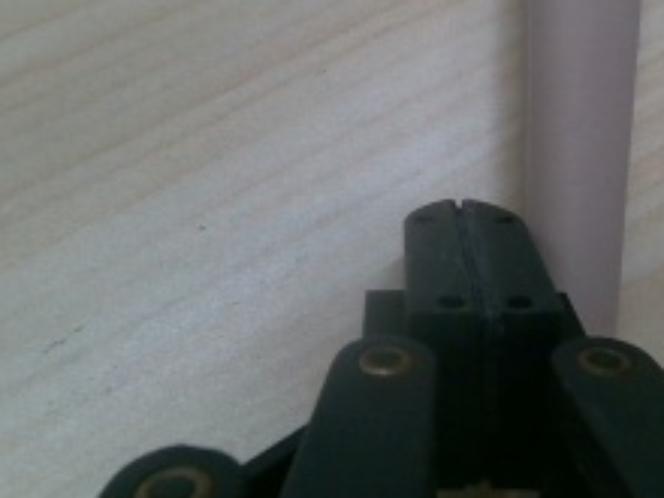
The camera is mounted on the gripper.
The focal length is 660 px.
farther one between pixel 496,484 and pixel 7,291: pixel 7,291
pixel 369,64 range from camera (metres): 0.12
pixel 245,411 depth value (metres): 0.11
pixel 95,98 camera range (metres): 0.12
estimated depth of pixel 131,354 (metres): 0.11
pixel 306,58 depth (from camera) (metres): 0.12
